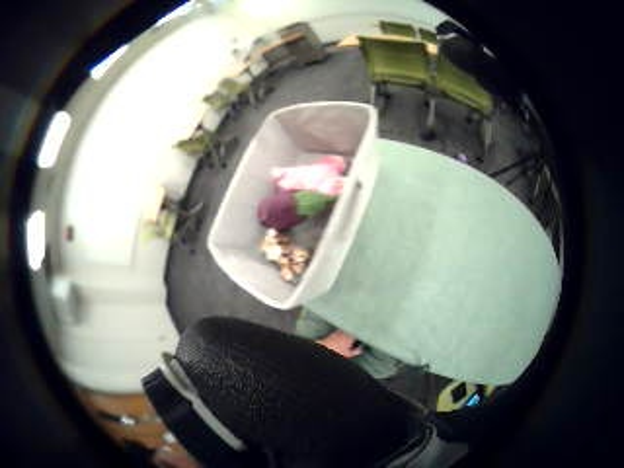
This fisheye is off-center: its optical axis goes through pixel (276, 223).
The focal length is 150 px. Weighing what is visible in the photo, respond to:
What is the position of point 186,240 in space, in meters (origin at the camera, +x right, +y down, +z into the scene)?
(-1.321, 0.244, 1.979)

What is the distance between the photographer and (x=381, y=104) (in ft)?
3.194

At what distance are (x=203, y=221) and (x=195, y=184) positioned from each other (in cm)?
80.8

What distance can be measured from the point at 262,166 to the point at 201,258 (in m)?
1.780

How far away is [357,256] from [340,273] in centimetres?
5.3

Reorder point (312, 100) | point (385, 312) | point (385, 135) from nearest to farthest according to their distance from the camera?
point (385, 312), point (385, 135), point (312, 100)

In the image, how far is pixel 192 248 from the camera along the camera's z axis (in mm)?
1878

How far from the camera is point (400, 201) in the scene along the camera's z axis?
26.7 cm

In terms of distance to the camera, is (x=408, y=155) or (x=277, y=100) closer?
(x=408, y=155)

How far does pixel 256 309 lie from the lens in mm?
1212

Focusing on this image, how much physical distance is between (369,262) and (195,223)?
6.948 ft

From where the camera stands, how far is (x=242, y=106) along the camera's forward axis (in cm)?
222.4

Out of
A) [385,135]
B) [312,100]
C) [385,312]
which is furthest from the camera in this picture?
[312,100]

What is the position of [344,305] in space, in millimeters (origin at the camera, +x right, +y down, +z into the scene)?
(142, 173, 280)

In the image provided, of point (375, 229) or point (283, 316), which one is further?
point (283, 316)

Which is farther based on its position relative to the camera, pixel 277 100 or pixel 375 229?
pixel 277 100

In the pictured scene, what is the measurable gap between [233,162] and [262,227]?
1740 millimetres

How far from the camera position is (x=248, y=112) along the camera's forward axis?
203.8 cm

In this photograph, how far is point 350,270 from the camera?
292 mm

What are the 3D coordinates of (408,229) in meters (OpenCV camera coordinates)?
(0.271, 0.010, 0.249)

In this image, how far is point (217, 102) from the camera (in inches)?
74.65

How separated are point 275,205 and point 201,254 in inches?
69.65

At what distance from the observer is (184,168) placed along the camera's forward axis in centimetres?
215.4
